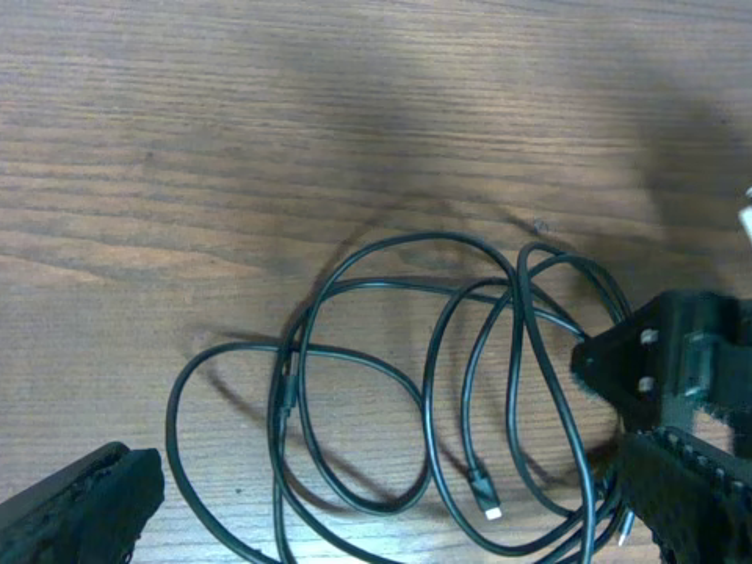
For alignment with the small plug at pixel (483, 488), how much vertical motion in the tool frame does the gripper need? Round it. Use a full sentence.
Measured in the wrist cam image, the small plug at pixel (483, 488)'s vertical distance from the end effector's aim line is 0.15 m down.
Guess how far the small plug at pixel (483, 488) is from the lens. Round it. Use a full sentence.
The depth of the small plug at pixel (483, 488) is 0.28 m.
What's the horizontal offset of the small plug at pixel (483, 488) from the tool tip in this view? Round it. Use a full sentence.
The off-center distance of the small plug at pixel (483, 488) from the gripper centerline is 0.05 m to the right.
